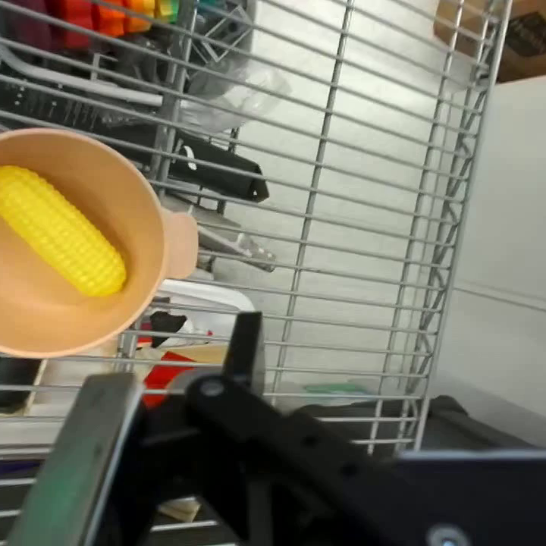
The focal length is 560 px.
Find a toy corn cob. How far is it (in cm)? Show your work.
Location: (33, 207)
Edge pixels: (34, 250), (76, 207)
Apparent size = √((76 − 34)² + (250 − 207)²) = 60 px
Physical size ≈ 3.2 cm
Distance = focal length × physical size ÷ apparent size = 560 × 3.2 ÷ 60 = 29.9 cm
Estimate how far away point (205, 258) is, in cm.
92.6
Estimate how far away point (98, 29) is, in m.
0.665
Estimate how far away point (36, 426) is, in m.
0.693
